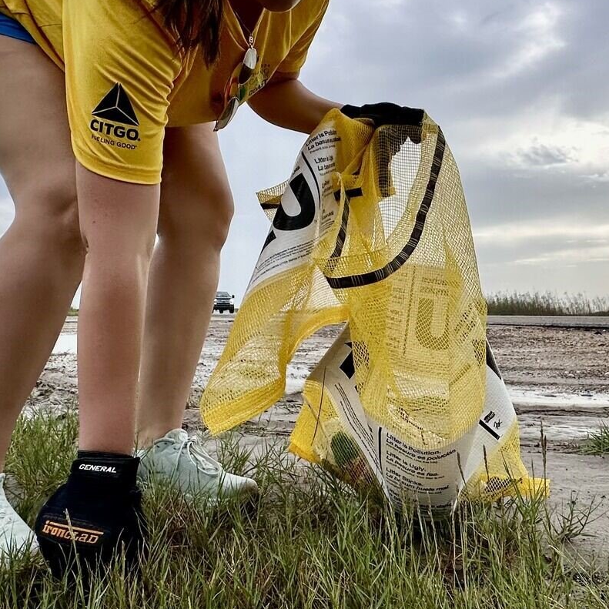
* **nearer to lens (the yellow mesh trash bag / the black work glove near column 92, row 514):** black work glove
* **width (the black work glove near column 92, row 514) (meters):** 0.12
* **the yellow mesh trash bag width (real) (meters):** 0.41
